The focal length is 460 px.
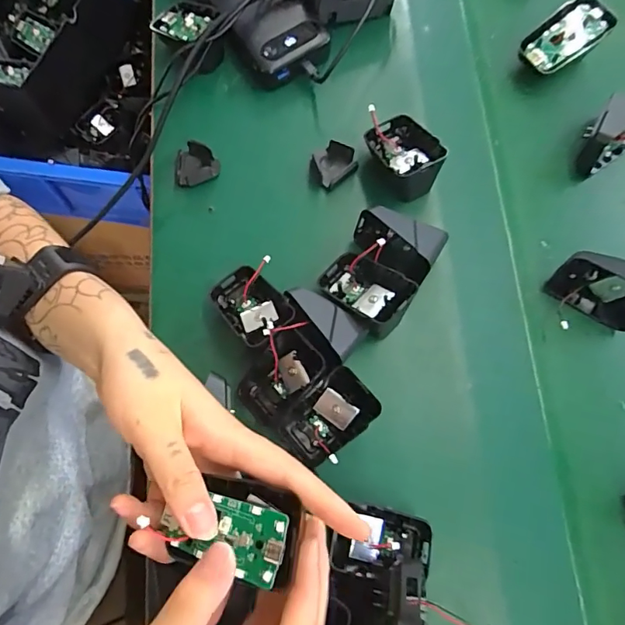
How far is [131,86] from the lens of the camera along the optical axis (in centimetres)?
69.5

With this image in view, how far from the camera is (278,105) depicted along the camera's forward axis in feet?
1.447

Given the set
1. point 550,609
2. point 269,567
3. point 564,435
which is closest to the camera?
point 269,567

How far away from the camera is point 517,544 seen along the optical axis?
34.0cm

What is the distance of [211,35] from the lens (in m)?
0.414

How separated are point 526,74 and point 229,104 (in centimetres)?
27.3

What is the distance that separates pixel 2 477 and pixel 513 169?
0.464m

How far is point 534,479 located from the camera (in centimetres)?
35.1

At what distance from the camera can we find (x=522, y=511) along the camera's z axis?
347mm

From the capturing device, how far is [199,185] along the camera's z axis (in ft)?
1.356

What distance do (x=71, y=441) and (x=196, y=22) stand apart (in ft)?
1.280

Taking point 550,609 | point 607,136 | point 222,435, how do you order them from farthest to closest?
point 607,136 → point 550,609 → point 222,435

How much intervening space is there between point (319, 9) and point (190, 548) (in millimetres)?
463

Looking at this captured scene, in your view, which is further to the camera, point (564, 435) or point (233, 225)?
point (233, 225)

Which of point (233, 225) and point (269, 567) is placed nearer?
point (269, 567)

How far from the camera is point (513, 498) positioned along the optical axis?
350 mm

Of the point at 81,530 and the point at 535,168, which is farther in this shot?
the point at 535,168

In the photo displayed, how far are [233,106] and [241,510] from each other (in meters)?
0.364

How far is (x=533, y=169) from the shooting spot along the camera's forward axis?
43.9cm

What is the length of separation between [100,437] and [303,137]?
1.075 feet

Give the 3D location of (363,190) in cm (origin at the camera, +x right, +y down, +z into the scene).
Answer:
(4.3, -10.7, 42.8)

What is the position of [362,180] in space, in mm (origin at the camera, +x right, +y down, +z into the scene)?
(42, -116, 429)

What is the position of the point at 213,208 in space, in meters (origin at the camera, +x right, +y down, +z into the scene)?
(-0.089, -0.091, 0.407)
